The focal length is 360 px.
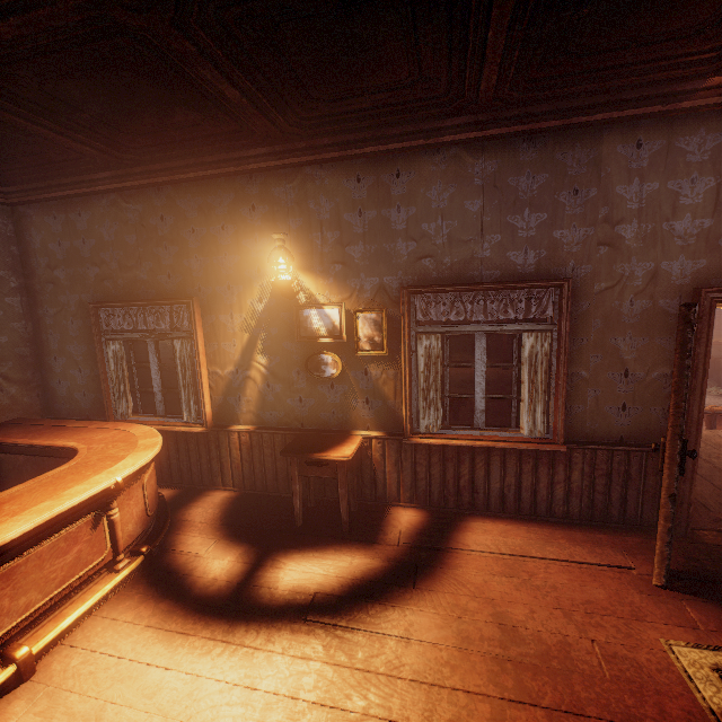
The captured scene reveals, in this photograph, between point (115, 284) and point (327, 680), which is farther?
point (115, 284)

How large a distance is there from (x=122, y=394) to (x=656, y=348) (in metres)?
6.06

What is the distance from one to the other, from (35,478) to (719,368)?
1757 centimetres

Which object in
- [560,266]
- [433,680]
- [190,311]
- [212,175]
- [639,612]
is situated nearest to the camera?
[433,680]

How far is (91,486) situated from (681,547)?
5087 mm

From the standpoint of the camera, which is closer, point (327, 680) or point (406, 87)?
point (327, 680)

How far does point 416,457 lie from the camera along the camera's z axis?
398 centimetres

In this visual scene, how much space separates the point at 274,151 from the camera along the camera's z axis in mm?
3738

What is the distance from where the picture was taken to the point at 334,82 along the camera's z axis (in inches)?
107

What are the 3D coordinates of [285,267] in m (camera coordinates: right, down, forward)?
(-0.80, -0.99, 3.83)

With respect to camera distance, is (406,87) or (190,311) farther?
(190,311)

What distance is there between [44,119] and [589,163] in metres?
4.71

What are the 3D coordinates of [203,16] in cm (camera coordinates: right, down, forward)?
(-89, -195, 205)

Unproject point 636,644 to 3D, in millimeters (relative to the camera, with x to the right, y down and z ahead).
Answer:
(1831, 1883, 2396)

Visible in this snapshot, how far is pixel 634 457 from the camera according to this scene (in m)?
3.47

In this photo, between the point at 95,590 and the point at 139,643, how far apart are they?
655 millimetres

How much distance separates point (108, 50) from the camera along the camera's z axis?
89.7 inches

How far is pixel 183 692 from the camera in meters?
2.22

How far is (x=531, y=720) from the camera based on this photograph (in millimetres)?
1994

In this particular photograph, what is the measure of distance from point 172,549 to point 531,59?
5.10 m

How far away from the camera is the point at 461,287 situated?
11.6ft

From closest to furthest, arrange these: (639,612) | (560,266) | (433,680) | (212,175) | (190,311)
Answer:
(433,680), (639,612), (560,266), (212,175), (190,311)

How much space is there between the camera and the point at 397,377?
392cm
